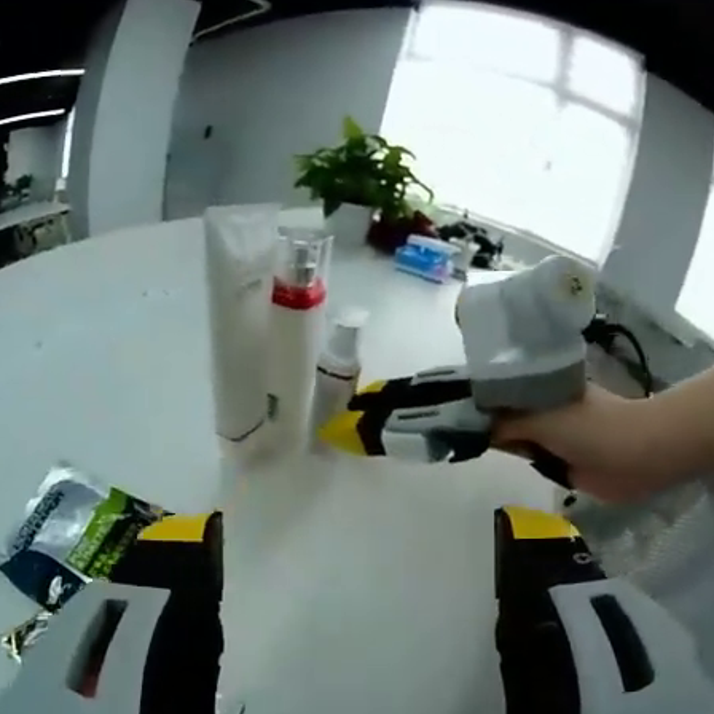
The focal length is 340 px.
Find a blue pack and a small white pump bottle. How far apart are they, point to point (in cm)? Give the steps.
Blue pack: pixel (424, 260), depth ≈ 76.8 cm
Small white pump bottle: pixel (338, 376), depth ≈ 23.0 cm
Gap across the image ≈ 32.8 cm
Depth gap = 76.8 − 23.0 = 53.8 cm
Distance = √(gap across the image² + depth gap²) = √(32.8² + 53.8²) = 63.0 cm
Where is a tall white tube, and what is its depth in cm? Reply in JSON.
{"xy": [238, 321], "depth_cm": 18.0}
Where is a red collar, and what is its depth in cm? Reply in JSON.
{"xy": [298, 295], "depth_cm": 22.0}
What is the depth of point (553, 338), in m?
0.14
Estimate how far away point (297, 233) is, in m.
0.22
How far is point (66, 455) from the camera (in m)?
0.20
